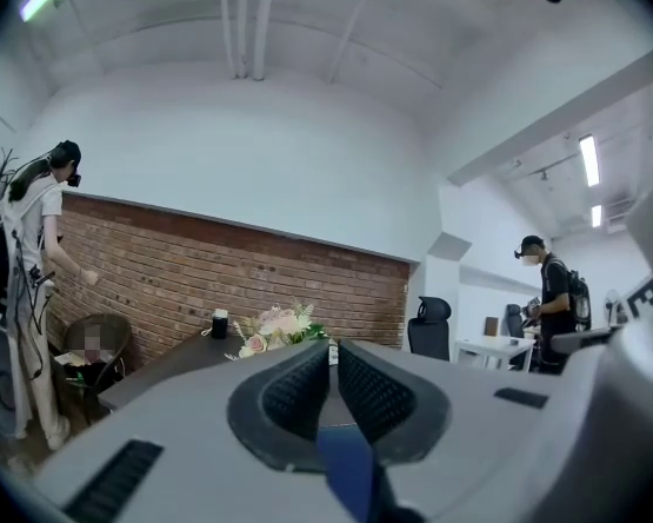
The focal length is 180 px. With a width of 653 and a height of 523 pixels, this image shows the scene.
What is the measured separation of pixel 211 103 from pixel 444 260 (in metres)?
2.280

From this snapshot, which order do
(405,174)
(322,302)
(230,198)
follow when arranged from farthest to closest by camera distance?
1. (405,174)
2. (322,302)
3. (230,198)

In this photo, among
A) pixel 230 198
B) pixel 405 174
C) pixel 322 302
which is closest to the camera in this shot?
pixel 230 198

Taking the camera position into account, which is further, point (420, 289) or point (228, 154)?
point (420, 289)

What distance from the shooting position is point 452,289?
1265mm

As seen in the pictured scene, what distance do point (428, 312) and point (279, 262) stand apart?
1004 mm

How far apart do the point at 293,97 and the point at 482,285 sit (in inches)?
108.87

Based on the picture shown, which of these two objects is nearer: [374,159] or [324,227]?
[324,227]

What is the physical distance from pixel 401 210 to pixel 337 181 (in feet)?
1.815

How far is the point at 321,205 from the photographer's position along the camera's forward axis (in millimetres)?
1102

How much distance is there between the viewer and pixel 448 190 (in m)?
1.185

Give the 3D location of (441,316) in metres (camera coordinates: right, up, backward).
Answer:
(0.793, -0.390, -1.071)

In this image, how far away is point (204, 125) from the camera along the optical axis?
0.926 m

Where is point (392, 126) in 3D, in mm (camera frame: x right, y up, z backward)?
(641, 1314, -1385)

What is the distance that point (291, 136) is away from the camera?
109.1 cm

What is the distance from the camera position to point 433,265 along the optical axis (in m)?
1.238

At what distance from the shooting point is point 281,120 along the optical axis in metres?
1.084

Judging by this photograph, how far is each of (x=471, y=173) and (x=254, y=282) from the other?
1809 millimetres

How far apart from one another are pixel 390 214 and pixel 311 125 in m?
0.929

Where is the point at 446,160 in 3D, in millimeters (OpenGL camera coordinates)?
(1024, 850, -1187)

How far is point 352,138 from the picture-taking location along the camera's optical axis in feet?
4.029

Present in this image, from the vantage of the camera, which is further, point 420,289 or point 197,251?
point 420,289

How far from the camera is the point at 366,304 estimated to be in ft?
4.149
